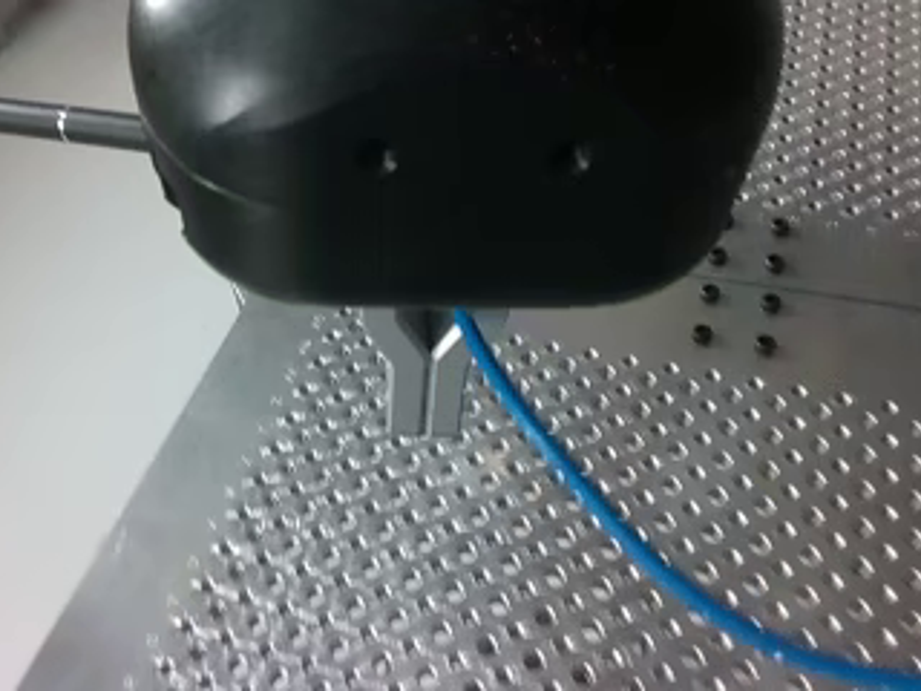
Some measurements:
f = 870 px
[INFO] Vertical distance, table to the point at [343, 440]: 0.0 inches
